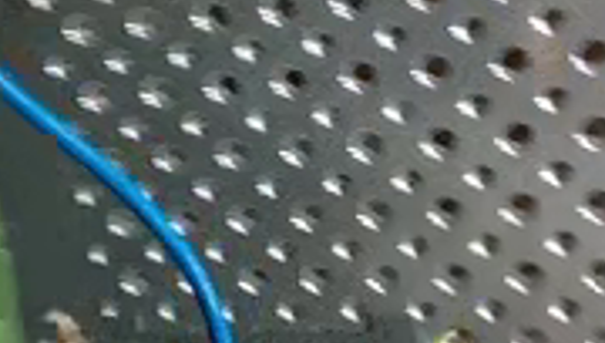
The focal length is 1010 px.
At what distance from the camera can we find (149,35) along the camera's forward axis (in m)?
0.294

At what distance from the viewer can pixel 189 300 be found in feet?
1.042

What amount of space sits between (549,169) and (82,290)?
5.96 inches

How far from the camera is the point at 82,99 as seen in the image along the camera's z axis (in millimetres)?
305

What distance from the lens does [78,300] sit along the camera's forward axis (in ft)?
1.075

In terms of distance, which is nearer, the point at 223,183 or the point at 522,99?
the point at 522,99

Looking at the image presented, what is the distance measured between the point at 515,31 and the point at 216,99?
8.5 centimetres

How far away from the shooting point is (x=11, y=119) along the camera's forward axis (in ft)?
1.023

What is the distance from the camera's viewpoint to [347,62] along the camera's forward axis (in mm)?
282

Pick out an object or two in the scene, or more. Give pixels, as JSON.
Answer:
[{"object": "blue cable", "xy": [28, 105]}]

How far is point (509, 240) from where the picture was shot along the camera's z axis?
0.288 m

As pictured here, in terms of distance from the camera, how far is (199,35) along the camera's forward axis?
0.949 ft

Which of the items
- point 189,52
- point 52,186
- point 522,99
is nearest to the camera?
point 522,99

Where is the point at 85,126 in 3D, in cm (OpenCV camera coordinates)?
(-6.6, -1.4, 30.7)

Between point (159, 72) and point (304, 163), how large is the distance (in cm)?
5.0

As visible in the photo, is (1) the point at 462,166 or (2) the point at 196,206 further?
(2) the point at 196,206

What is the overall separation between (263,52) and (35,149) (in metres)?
0.082

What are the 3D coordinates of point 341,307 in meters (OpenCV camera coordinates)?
(0.012, 0.041, 0.307)
